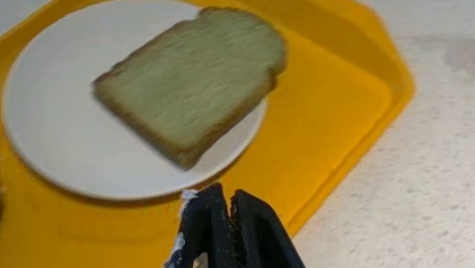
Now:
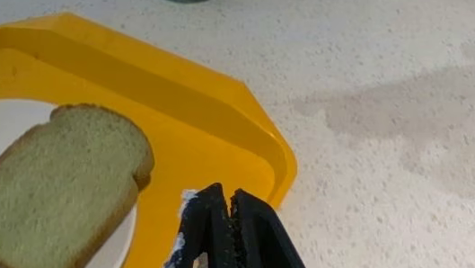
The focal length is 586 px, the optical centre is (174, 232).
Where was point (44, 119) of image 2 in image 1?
[192, 16]
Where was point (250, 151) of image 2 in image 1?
[371, 74]
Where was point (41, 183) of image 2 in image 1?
[185, 66]
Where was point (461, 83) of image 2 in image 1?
out of view
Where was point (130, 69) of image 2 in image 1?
out of view
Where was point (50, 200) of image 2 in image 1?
[192, 80]
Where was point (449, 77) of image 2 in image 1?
out of view
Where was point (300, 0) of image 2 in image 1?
out of view
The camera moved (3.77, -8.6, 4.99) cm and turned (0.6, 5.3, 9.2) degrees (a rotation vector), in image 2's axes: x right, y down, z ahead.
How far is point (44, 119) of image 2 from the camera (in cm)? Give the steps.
Same point in image 1: (192, 16)
Lens distortion: small
Corrected for the turn = (192, 16) rotated by (-0.6, -5.3, -9.2) degrees = (104, 26)
Shift in y = 26 - 119 = -93 px
Pixels from centre = 26 - 232 = -206 px
Depth = (focal length · move down - pixels from centre · move ahead) / shift = (586 · (-8.6) - (-206) · 4.99) / (-93) = (-5039.6 - (-1027.94)) / (-93) = -4011.66 / (-93) = 43.1 cm
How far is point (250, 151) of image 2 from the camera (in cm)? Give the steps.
Same point in image 1: (371, 74)
Lens distortion: small
Corrected for the turn = (371, 74) rotated by (-0.6, -5.3, -9.2) degrees = (286, 60)
Shift in y = 60 - 151 = -91 px
Pixels from centre = 60 - 232 = -172 px
Depth = (focal length · move down - pixels from centre · move ahead) / shift = (586 · (-8.6) - (-172) · 4.99) / (-91) = (-5039.6 - (-858.28)) / (-91) = -4181.32 / (-91) = 45.9 cm
